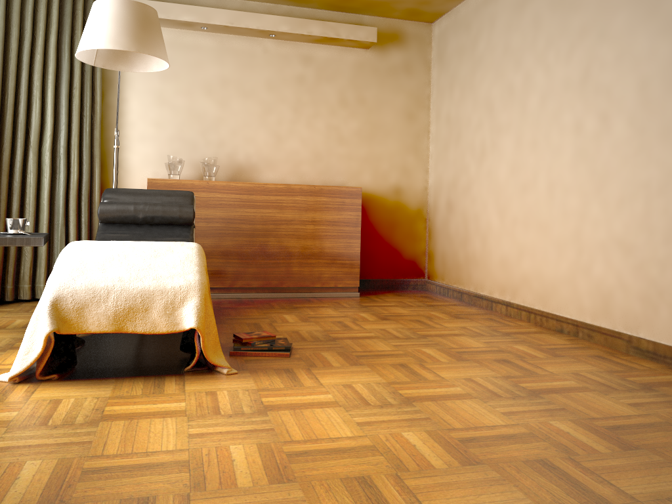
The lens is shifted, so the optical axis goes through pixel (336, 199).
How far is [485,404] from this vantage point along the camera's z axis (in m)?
2.08

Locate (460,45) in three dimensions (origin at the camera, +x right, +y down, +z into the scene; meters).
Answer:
(1.04, -1.29, 4.86)

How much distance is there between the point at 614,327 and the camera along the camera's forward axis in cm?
306

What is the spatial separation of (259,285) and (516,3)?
279 centimetres

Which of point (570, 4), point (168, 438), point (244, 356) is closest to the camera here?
point (168, 438)

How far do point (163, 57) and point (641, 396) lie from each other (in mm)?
2595

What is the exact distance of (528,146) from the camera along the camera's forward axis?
3.86 m

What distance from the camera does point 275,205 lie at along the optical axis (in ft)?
14.9

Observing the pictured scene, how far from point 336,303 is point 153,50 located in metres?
2.32

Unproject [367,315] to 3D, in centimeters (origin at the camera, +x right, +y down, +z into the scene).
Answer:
(21, 77, 387)

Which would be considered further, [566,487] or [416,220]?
[416,220]

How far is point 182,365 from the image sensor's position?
2.48 metres

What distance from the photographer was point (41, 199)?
13.4 feet

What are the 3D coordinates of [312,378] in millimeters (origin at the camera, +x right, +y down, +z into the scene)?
(-97, 722, 2344)

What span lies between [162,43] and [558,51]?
2.35 m

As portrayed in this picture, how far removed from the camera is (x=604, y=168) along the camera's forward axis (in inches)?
125

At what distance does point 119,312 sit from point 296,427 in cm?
88

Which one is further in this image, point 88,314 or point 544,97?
point 544,97

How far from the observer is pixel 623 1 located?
308 cm

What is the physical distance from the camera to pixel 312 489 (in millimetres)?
1397

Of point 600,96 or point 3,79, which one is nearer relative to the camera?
point 600,96

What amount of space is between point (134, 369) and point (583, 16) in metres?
3.05

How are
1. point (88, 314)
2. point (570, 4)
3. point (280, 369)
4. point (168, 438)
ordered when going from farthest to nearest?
point (570, 4)
point (280, 369)
point (88, 314)
point (168, 438)
